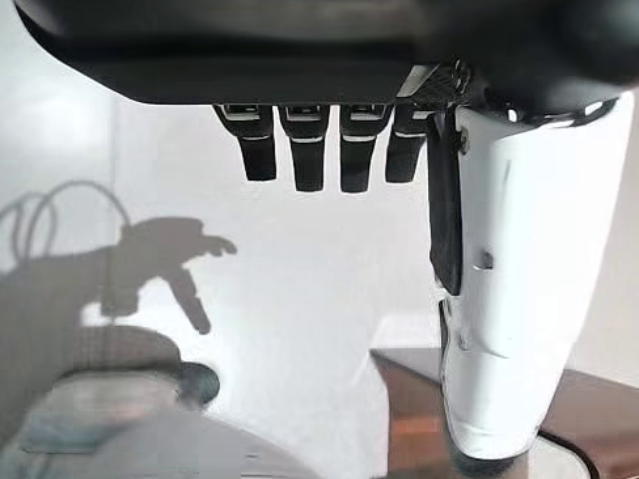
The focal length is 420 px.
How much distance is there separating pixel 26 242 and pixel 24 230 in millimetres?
13

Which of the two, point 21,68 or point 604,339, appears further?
point 604,339

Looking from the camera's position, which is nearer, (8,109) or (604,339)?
(8,109)

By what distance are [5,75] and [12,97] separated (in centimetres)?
2.6

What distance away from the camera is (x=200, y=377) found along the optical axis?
505mm

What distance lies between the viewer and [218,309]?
1.727 ft

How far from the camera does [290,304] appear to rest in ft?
1.845

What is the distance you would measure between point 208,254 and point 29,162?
0.704 ft

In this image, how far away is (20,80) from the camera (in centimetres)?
48.0

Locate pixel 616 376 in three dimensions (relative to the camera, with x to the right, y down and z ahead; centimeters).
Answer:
(56.0, 25.8, 79.9)

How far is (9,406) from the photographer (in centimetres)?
43.9

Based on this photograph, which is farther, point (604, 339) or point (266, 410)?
point (604, 339)

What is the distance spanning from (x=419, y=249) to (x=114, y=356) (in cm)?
43.4

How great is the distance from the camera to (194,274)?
0.523 metres

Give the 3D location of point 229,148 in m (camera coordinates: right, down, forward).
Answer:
(-0.119, -0.122, 0.566)

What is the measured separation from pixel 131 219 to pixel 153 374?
0.583ft

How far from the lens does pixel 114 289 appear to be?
0.488 metres

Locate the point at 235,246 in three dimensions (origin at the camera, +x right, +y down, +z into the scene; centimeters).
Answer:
(-10.7, 0.9, 54.8)

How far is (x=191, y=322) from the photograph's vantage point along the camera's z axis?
0.512 m

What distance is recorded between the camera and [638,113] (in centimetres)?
104.0

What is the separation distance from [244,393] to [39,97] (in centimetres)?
41.0
